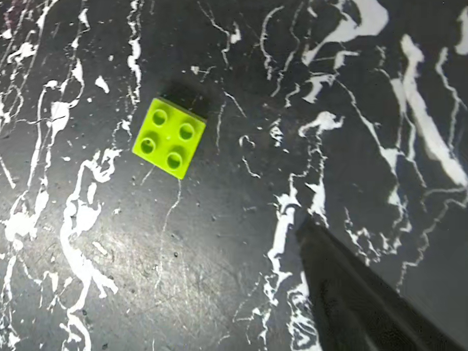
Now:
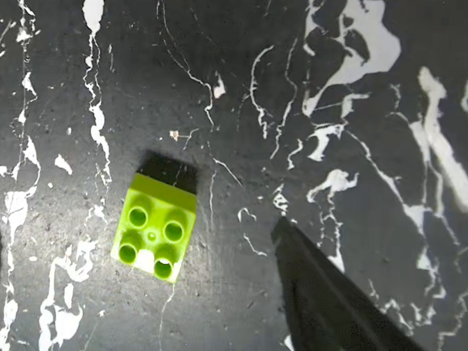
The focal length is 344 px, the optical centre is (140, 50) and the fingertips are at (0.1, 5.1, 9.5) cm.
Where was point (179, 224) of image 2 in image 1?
[191, 127]
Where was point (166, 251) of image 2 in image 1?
[178, 149]
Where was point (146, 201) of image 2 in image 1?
[167, 108]
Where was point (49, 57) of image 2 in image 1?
out of view
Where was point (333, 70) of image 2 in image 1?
[330, 30]
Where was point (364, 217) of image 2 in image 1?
[346, 154]
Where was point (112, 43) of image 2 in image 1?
out of view
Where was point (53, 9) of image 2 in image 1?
out of view
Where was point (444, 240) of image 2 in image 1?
[413, 181]
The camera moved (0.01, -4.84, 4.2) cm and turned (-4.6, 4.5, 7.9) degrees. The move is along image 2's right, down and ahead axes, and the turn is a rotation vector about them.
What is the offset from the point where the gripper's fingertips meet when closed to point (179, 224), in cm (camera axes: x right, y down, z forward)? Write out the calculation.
Match in image 1: (191, 127)
Lens distortion: small
With the camera's turn undone = (191, 127) rotated by (4.6, -4.5, -7.9) degrees = (171, 92)
Shift in y = 92 − 224 = -132 px
Pixels from centre = 92 − 50 = 42 px
Depth = (focal length × move down − pixels from centre × move ahead) ÷ shift = (344 × (-4.84) − 42 × 4.2) ÷ (-132) = (-1664.96 − 176.4) ÷ (-132) = -1841.36 ÷ (-132) = 13.9 cm
Right of the camera ≈ 1.6 cm
Down from the camera ≈ 6.6 cm
From the fingertips = (right, down, depth) − fingertips = (1.6, 6.6, 13.9) − (0.1, 5.1, 9.5) = (1.5, 1.5, 4.4) cm
If I closed now, would that point be between the fingertips? no
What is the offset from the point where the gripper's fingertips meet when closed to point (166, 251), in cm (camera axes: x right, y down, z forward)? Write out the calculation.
Match in image 1: (178, 149)
Lens distortion: small
With the camera's turn undone = (178, 149) rotated by (4.6, -4.5, -7.9) degrees = (161, 115)
Shift in y = 115 − 251 = -136 px
Pixels from centre = 115 − 50 = 65 px
Depth = (focal length × move down − pixels from centre × move ahead) ÷ shift = (344 × (-4.84) − 65 × 4.2) ÷ (-136) = (-1664.96 − 273) ÷ (-136) = -1937.96 ÷ (-136) = 14.2 cm
Right of the camera ≈ 1.1 cm
Down from the camera ≈ 7.7 cm
From the fingertips = (right, down, depth) − fingertips = (1.1, 7.7, 14.2) − (0.1, 5.1, 9.5) = (1.0, 2.6, 4.7) cm
If I closed now, would that point be between the fingertips? no
